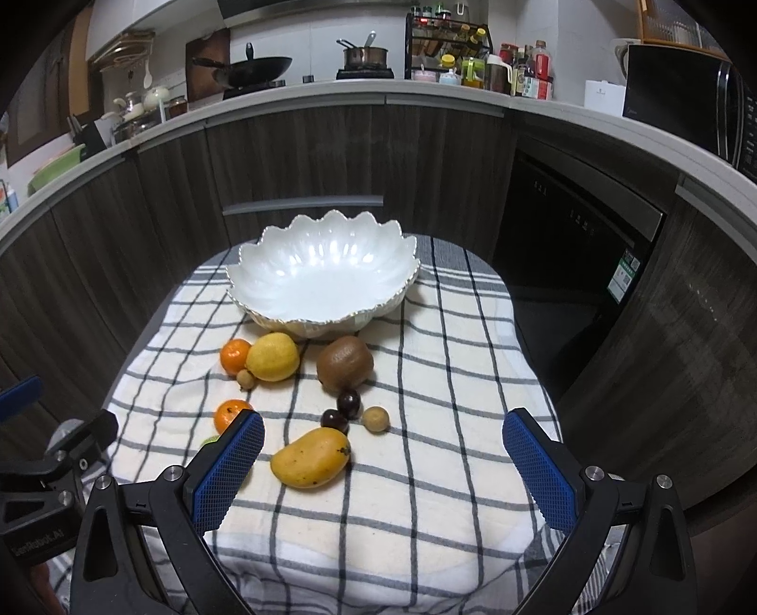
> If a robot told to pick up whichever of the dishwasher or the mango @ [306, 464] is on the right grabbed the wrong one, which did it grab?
The mango
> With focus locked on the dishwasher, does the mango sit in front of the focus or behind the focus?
In front of the focus
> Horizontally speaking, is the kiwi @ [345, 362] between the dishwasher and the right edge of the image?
No
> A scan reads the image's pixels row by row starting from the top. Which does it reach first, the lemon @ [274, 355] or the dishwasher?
The dishwasher
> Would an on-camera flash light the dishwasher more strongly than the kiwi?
No
